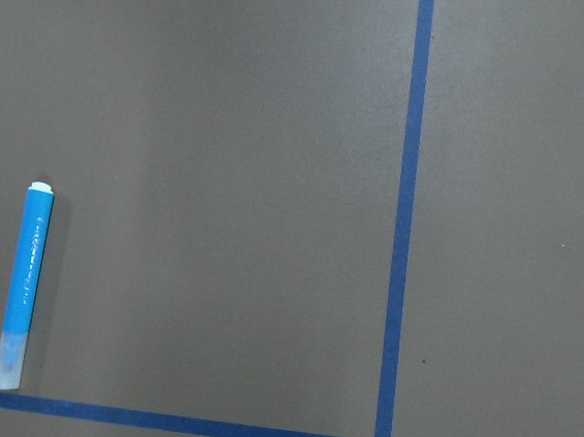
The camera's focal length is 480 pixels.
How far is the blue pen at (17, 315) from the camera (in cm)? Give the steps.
True size ≈ 13.8 cm
Edge pixels: (4, 389), (42, 182)
Apparent size = √((42 − 4)² + (389 − 182)²) = 210 px
Depth = focal length × true size / apparent size = 480 × 13.8 / 210 = 31.5 cm
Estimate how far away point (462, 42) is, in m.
0.33
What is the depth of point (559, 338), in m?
0.30
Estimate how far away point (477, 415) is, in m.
0.30
